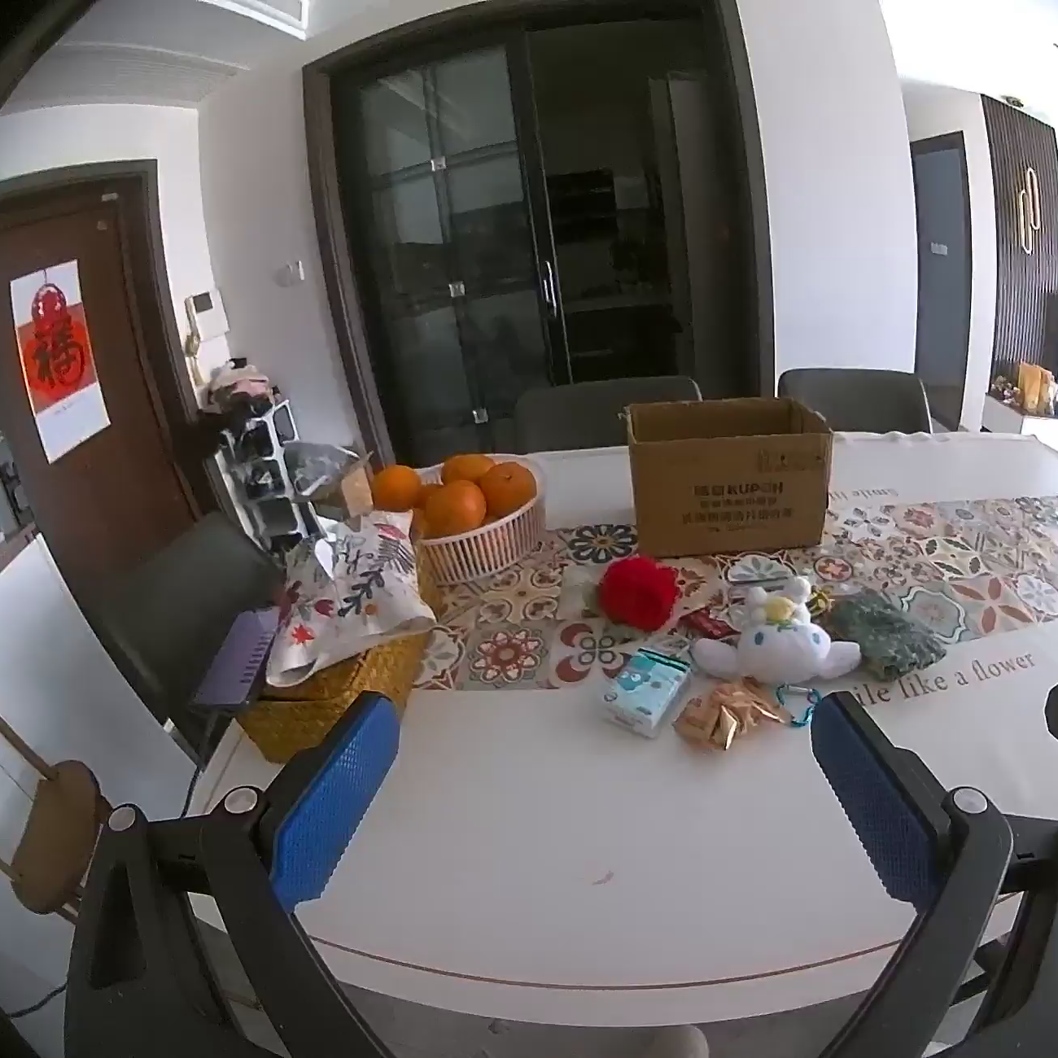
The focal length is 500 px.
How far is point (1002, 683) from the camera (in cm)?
36.3
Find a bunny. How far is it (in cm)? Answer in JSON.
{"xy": [780, 648], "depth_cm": 39.9}
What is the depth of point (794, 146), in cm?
116.3
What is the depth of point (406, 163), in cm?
129.0
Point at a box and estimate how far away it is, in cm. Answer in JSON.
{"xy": [725, 475], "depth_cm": 53.8}
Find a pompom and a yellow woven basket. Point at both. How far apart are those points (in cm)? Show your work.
Pompom: at (640, 589), depth ≈ 47.3 cm
Yellow woven basket: at (286, 721), depth ≈ 34.5 cm
Offset across the image ≈ 32.1 cm
Depth offset = 47.3 - 34.5 = 12.8 cm
Straight-line distance = sqrt(offset across the image^2 + depth offset^2) = sqrt(32.1^2 + 12.8^2) = 34.6 cm
